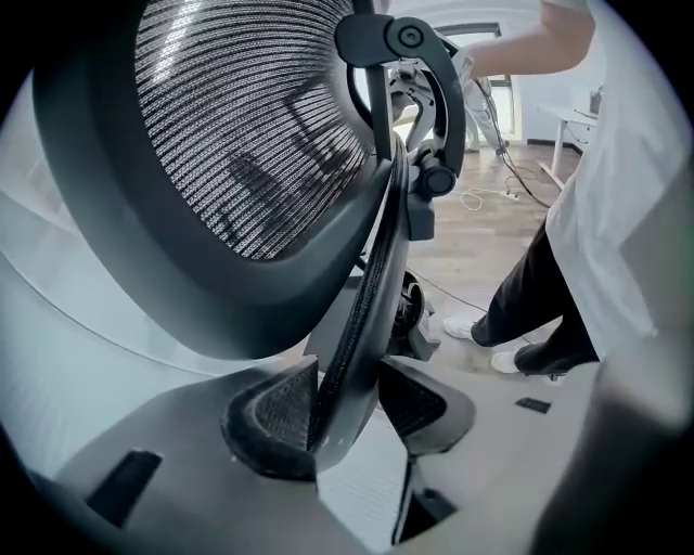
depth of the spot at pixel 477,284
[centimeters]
96.2
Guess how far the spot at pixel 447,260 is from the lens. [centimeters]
115.7
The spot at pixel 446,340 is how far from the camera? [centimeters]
89.3
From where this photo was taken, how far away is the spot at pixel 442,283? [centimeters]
108.9
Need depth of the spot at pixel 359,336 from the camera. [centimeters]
8.6
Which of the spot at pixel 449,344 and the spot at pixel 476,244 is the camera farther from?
spot at pixel 476,244
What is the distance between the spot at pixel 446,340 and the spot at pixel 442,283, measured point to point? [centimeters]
40.9
